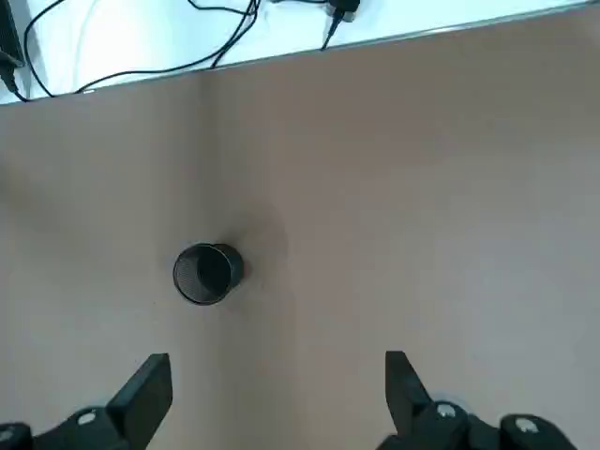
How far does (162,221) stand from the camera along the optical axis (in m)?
0.624

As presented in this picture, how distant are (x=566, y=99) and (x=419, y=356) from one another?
1.583 ft

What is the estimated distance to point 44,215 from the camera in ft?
2.089

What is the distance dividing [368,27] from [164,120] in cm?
38.6

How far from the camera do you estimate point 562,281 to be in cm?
58.1

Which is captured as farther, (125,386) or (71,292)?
(71,292)

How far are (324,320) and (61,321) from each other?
0.460m

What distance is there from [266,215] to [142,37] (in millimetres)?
388

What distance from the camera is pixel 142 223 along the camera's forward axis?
62.6 cm

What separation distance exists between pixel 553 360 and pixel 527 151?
1.118ft

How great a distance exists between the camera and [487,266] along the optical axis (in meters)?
0.589

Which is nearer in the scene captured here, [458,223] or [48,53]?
[458,223]

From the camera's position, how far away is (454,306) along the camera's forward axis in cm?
59.1

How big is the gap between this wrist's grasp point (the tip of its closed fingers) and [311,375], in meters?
0.487

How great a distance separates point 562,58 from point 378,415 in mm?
657

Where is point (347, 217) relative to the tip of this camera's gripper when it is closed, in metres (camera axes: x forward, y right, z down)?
(0.449, 0.085, -0.069)

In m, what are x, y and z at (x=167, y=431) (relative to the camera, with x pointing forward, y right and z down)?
(0.615, -0.229, 0.350)

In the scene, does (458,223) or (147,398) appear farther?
(458,223)

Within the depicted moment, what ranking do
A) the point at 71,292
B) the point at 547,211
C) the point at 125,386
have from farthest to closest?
the point at 71,292 > the point at 547,211 > the point at 125,386

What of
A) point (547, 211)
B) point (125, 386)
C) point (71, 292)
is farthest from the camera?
point (71, 292)

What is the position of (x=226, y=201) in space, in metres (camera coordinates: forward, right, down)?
(0.618, -0.127, -0.043)

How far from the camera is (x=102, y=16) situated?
0.642 meters

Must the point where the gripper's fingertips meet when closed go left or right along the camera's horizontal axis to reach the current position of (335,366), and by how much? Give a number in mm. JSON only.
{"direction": "right", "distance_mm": 65}

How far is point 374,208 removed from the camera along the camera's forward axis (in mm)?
602

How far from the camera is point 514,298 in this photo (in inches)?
23.04

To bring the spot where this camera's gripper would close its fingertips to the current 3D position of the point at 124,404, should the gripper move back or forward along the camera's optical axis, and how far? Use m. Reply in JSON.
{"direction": "back", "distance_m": 0.050}

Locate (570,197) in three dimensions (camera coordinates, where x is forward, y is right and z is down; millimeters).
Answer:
(583, 436, -47)
